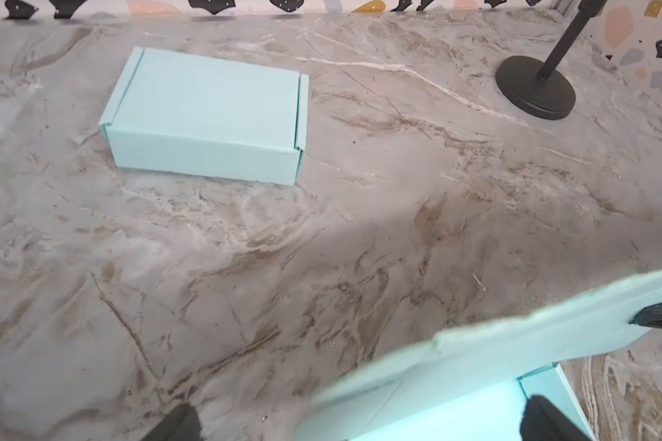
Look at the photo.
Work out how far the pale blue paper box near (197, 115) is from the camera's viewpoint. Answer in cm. 31.3
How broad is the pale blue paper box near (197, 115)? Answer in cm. 10.7
